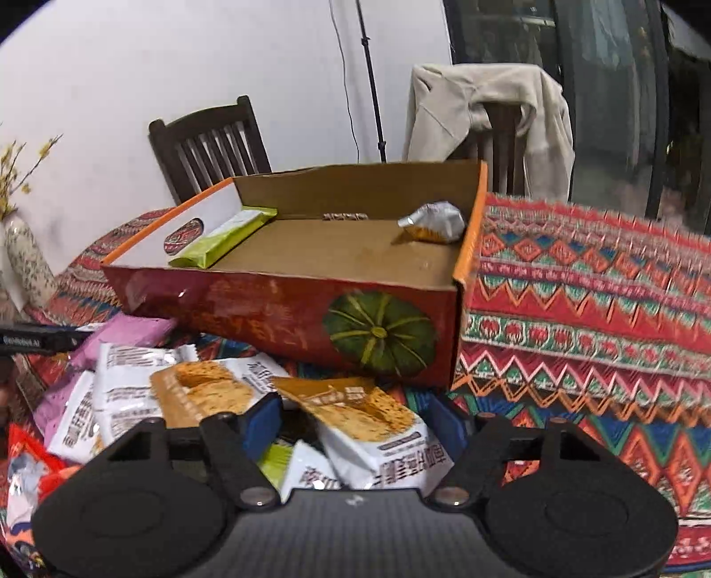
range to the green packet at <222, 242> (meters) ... 0.343
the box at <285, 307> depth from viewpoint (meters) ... 0.172
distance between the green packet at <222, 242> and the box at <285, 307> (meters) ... 0.219
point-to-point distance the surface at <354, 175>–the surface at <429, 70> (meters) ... 0.798
